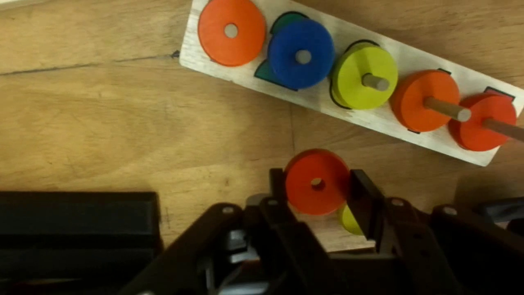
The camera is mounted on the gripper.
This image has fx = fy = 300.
Which would a vertical shutter slit moving right-to-left across the frame expose first, the red-orange disc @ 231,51 or the round yellow block @ 366,60? The round yellow block.
If the arms must not cross, with one working from the image's left and the other from its right, which object goes to the right arm, the round yellow block @ 366,60 or the red-orange disc? The round yellow block.
